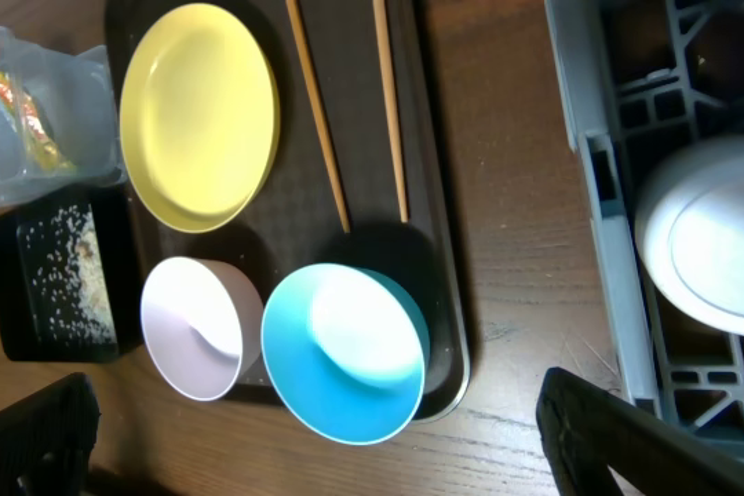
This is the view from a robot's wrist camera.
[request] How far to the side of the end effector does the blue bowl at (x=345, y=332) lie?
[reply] Right by 26mm.
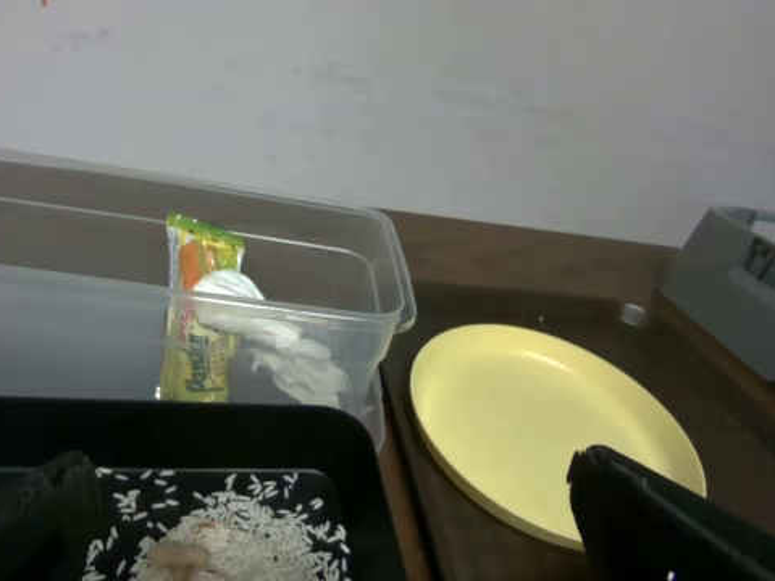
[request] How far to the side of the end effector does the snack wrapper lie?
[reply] Left by 81mm.
